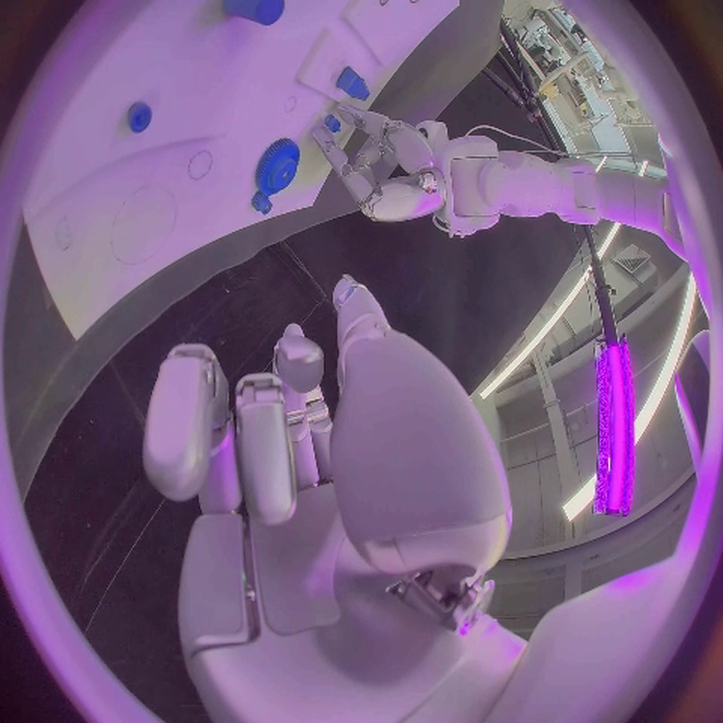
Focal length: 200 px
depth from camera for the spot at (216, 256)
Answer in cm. Roughly 22.6 centimetres.
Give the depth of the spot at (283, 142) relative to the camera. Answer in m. About 0.168 metres.
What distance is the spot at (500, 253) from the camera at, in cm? Approximately 72.8 centimetres.
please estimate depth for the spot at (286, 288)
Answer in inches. Roughly 34.2 inches from the viewpoint.
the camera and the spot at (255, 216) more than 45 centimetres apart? nope
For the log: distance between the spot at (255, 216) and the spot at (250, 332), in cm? approx 55.6 centimetres
